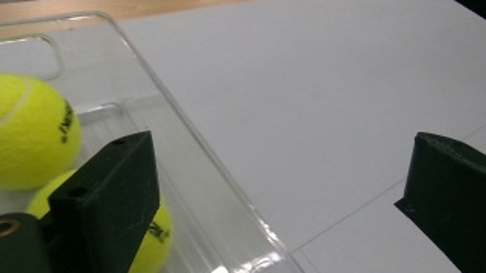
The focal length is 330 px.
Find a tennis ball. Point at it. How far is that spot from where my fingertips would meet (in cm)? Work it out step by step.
Where the fingertips would meet: pixel (275, 166), depth ≈ 10.8 cm
Tennis ball: pixel (9, 123), depth ≈ 16.2 cm
Ahead = object depth − fingertip depth = 16.2 − 10.8 = 5.4 cm
Right of the fingertips ≈ -12.9 cm
Down from the fingertips ≈ -2.4 cm
Distance = √(ahead² + right² + down²) = √(5.4² + (-12.9)² + (-2.4)²) = 14.2 cm
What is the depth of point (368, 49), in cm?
40.6
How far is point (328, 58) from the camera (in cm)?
37.5
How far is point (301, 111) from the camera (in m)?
0.307
